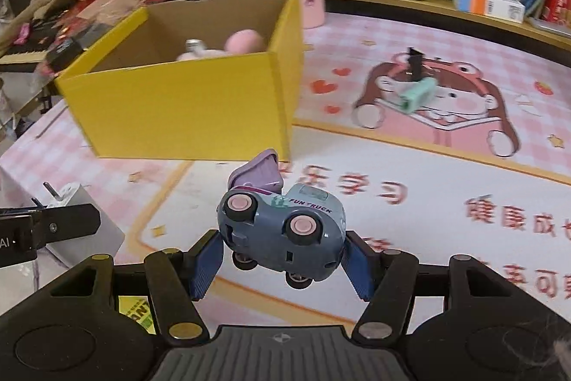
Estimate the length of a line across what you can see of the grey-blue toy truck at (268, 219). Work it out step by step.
True size ≈ 5.4 cm
Endpoints: (227, 188), (335, 269)
Apparent size = sqrt((335 - 227)^2 + (269 - 188)^2) = 135 px
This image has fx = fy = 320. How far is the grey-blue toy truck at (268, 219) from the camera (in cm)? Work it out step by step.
Distance from the camera = focal length * true size / apparent size = 320 * 5.4 / 135 = 12.8 cm
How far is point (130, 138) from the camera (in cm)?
32.5
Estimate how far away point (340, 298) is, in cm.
21.8
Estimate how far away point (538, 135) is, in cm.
30.7
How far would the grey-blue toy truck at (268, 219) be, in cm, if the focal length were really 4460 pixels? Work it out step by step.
Distance from the camera = focal length * true size / apparent size = 4460 * 5.4 / 135 = 178.4 cm
